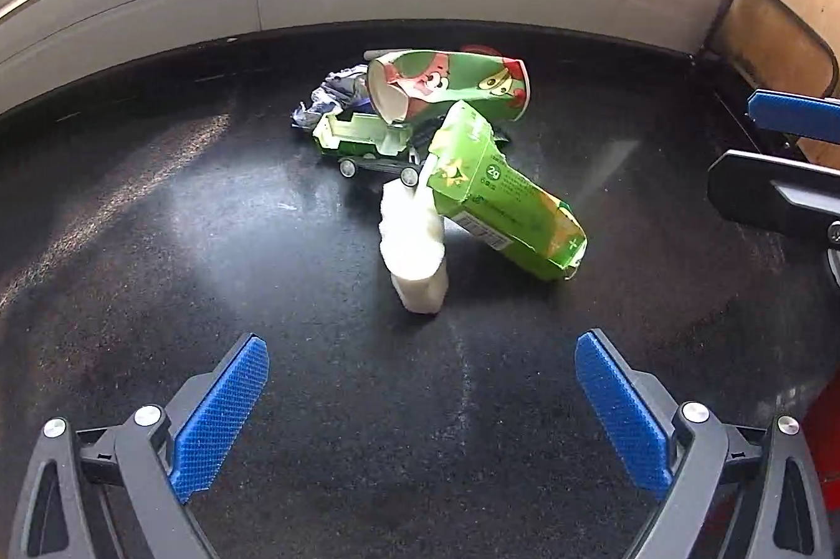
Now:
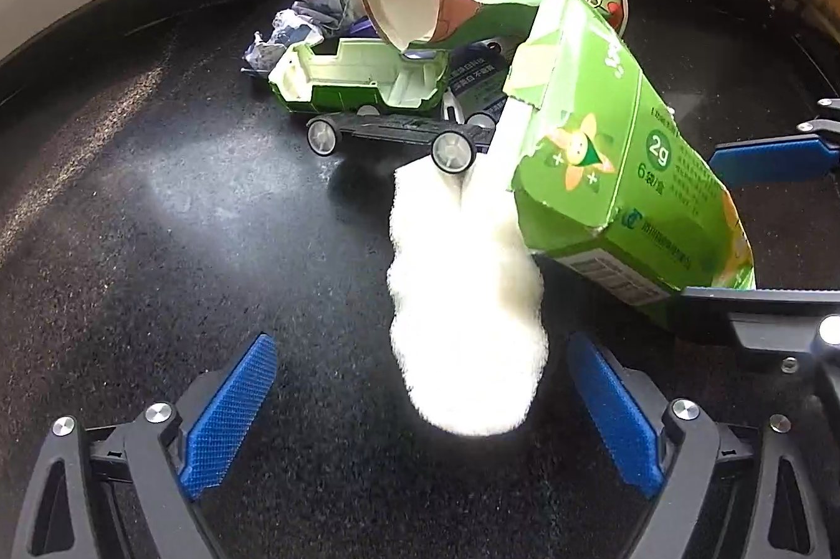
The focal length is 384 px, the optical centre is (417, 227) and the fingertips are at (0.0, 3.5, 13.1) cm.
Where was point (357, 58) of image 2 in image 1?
[363, 124]
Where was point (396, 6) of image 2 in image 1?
[386, 99]
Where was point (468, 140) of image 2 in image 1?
[417, 171]
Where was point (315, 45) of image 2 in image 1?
[337, 114]
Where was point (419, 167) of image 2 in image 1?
[394, 183]
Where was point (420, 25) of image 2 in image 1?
[398, 111]
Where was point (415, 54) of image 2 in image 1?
[396, 125]
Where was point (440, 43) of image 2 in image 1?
[408, 121]
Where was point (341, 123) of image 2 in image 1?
[356, 161]
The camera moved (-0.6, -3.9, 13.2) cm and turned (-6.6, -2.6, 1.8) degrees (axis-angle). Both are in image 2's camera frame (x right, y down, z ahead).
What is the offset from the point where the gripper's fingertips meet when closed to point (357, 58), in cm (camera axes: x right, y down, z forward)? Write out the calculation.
Same point in image 1: (363, 124)
Lens distortion: too large to triangulate
Depth ~ 15.5 cm
Right of the camera ~ -2.7 cm
Down from the camera ~ -7.4 cm
Offset = (right, down, depth) - fingertips = (-2.7, -7.4, 15.5) - (0.0, 3.5, 13.1) = (-2.7, -10.9, 2.4) cm
Is that point where the fingertips would close? no
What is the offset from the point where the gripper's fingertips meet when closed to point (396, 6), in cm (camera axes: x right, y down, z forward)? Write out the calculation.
Same point in image 1: (386, 99)
Lens distortion: too large to triangulate
Depth ~ 13.4 cm
Right of the camera ~ -0.9 cm
Down from the camera ~ -8.8 cm
Offset = (right, down, depth) - fingertips = (-0.9, -8.8, 13.4) - (0.0, 3.5, 13.1) = (-0.9, -12.3, 0.3) cm
Is that point where the fingertips would close? no
